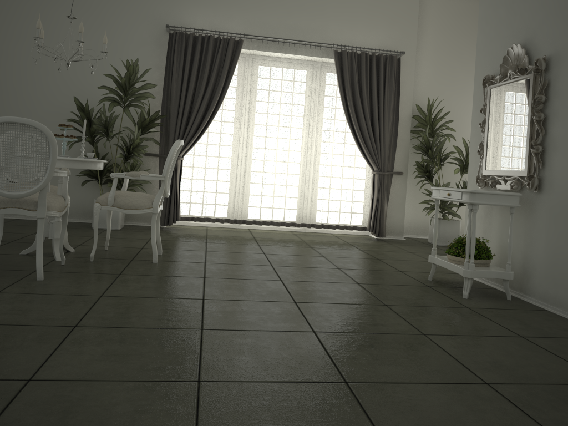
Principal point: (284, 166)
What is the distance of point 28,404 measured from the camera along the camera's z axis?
162cm

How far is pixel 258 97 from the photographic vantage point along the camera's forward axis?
6.72 metres

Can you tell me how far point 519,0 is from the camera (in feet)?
13.4

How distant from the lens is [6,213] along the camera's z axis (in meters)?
3.20

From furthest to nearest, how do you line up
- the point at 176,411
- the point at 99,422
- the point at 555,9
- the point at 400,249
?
the point at 400,249
the point at 555,9
the point at 176,411
the point at 99,422

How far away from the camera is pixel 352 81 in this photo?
6.78 metres

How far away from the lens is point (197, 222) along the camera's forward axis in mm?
6916

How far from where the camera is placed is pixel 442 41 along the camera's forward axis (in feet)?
24.7

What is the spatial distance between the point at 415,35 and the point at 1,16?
561 centimetres

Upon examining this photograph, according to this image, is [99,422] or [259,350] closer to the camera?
[99,422]

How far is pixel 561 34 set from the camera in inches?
140

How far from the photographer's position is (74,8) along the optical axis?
6437mm

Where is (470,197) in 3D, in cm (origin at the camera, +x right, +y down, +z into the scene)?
(138, 23, 362)

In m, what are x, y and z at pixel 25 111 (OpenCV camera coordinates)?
(-3.35, -0.71, 6.34)

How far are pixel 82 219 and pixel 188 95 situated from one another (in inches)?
84.2

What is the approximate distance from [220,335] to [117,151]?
463 cm

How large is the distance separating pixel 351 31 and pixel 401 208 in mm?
2646

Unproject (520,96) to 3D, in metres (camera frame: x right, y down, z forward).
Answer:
(1.86, -0.55, 3.86)

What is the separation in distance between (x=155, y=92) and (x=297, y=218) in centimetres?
259

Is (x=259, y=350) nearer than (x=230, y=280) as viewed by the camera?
Yes

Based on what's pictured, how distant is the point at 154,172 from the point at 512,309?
4695 millimetres

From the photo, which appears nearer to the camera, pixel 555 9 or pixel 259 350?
pixel 259 350

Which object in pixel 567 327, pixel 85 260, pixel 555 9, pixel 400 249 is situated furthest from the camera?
pixel 400 249
